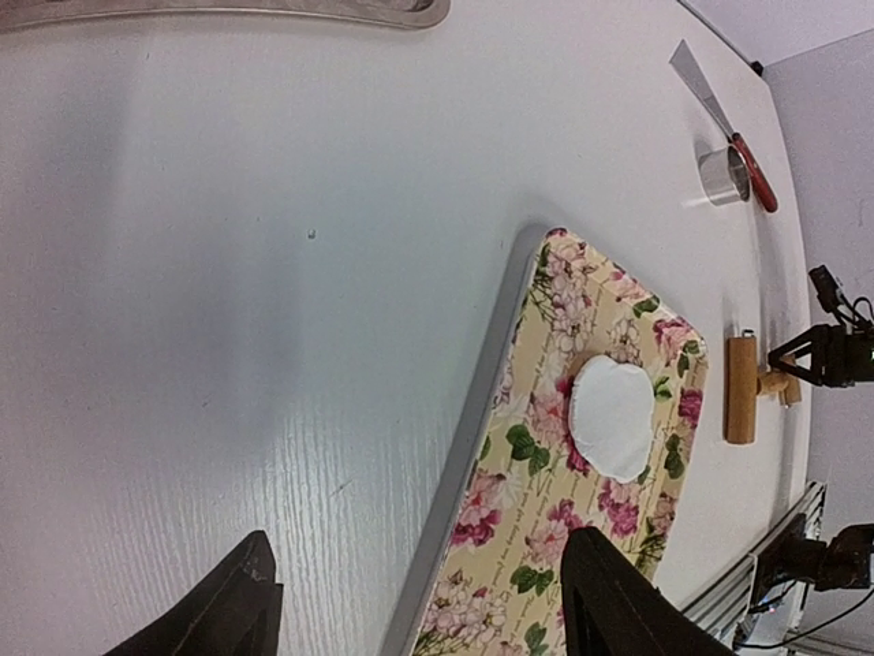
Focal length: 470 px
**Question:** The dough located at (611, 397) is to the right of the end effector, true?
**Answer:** Yes

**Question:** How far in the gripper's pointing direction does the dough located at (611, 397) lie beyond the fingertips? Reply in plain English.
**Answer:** Depth-wise, along the approach, the dough located at (611, 397) lies in front of the fingers by 0.171 meters.

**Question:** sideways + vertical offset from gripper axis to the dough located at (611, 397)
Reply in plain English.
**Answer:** The in-plane displacement from the gripper axis to the dough located at (611, 397) amounts to 0.118 meters right and 0.079 meters down.

